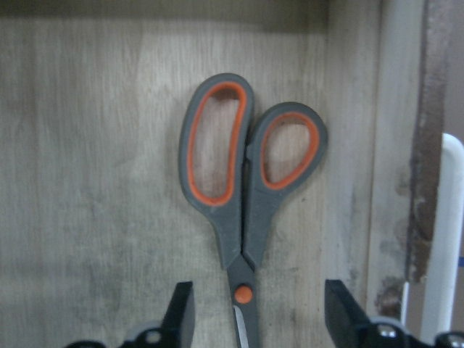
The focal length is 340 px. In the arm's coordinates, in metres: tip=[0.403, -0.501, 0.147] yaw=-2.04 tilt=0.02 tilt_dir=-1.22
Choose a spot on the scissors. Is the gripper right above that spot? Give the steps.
Scissors: at (239, 219)
Going straight down, the gripper lands at: (254, 272)
Gap right in the image ≈ -0.008 m
Gap up in the image ≈ 0.033 m
Image right, in the arm's axes = (cos(yaw), sin(yaw)) = (cos(-2.04), sin(-2.04)) = (-0.452, -0.892)
Image up, in the arm's axes = (-sin(yaw), cos(yaw)) = (0.892, -0.452)
Move = gap right × image right + gap up × image up = -0.008 × (-0.452, -0.892) + 0.033 × (0.892, -0.452) = (0.033, -0.008) m
Target = tip + move = (0.403, -0.501) + (0.033, -0.008) = (0.436, -0.509) m
Distance to move = √(0.033² + (-0.008)²) = 0.034 m
Lined up (within 0.02 m)? 0.034 ≥ 0.02, so no
